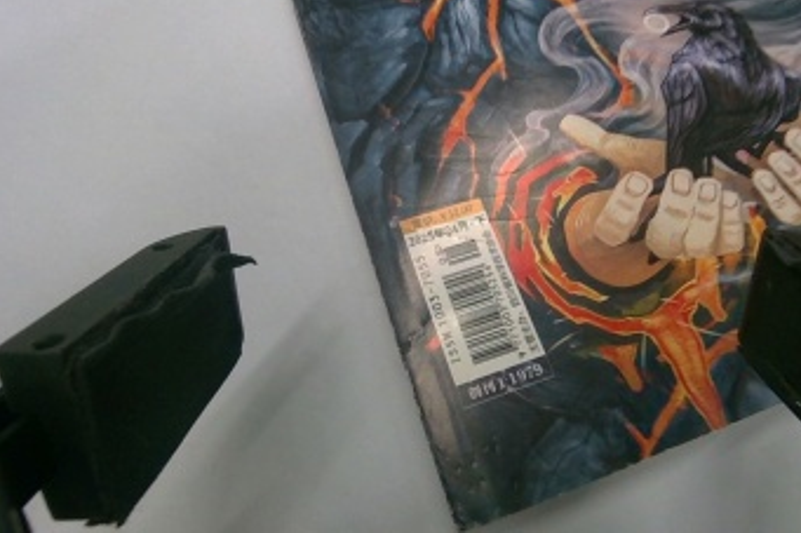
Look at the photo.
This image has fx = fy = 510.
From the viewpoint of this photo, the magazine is 14 cm away.
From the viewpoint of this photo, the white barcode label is 12 cm away.
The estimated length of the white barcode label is 5 cm.
